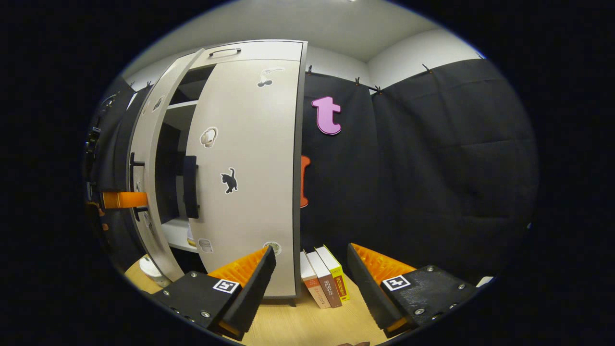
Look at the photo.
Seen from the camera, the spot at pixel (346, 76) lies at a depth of 1028 millimeters.
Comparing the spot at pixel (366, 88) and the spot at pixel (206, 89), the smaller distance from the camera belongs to the spot at pixel (206, 89).
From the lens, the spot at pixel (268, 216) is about 309 millimeters away.
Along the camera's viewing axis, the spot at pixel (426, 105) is 597 millimeters out.
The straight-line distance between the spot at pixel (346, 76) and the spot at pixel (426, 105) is 758 millimeters.
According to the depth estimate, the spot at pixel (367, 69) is 1234 millimeters from the camera.
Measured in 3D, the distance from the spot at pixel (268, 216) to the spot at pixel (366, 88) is 1212 millimeters.
